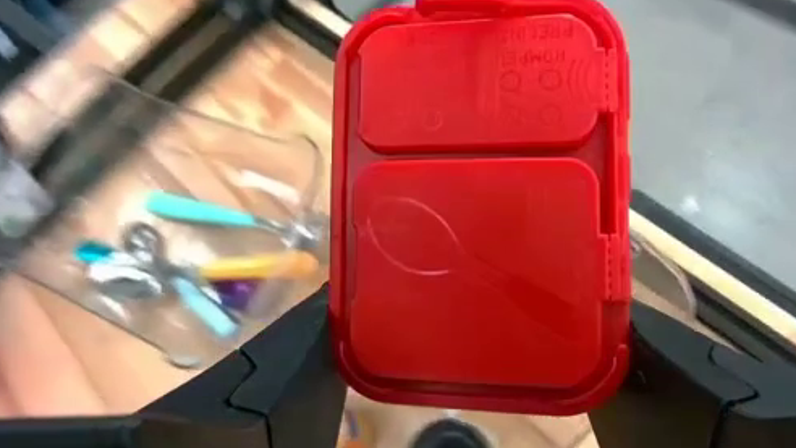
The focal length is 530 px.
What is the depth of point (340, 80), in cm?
8.6
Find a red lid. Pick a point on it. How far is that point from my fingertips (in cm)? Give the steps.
Where the fingertips would meet: pixel (470, 307), depth ~ 10.9 cm
Red lid: pixel (481, 295), depth ~ 8.0 cm
Forward = object depth - fingertip depth = 8.0 - 10.9 = -2.9 cm
Right of the fingertips ~ -0.1 cm
Down from the fingertips ~ -0.7 cm
Straight-line distance = sqrt(forward**2 + right**2 + down**2) = sqrt((-2.9)**2 + (-0.1)**2 + (-0.7)**2) = 3.0 cm
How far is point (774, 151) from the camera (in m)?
1.324
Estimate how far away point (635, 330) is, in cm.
8.4
